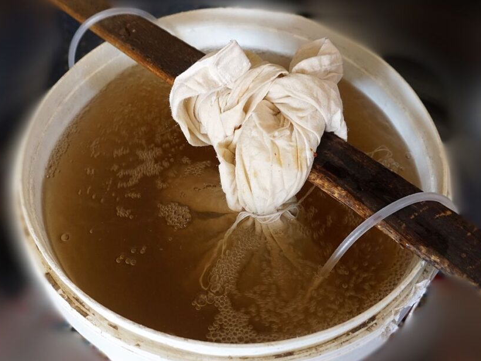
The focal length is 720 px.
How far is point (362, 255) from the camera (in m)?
0.615
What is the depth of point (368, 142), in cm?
69.1
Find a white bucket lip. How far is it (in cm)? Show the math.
Location: (202, 344)
Opposite edges: (70, 289), (433, 128)
Apparent span = sqrt((433 - 70)^2 + (289 - 128)^2) = 397 px
Physical span ≈ 29.0 cm
Depth = focal length * physical span / apparent span = 720 * 29.0 / 397 = 52.6 cm
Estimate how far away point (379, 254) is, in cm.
61.3
